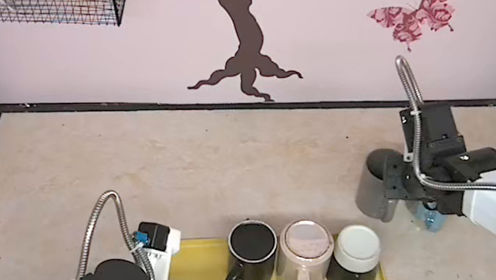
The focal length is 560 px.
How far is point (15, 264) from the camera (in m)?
0.986
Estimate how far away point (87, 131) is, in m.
1.192
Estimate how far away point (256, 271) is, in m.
0.932
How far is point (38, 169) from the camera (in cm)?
113.1
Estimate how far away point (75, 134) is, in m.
1.189
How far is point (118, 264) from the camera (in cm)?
58.4
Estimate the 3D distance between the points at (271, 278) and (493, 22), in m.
0.707
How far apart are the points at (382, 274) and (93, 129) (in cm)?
65.8
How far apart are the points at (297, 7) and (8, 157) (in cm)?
65.9
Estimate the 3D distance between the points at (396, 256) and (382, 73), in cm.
42.7
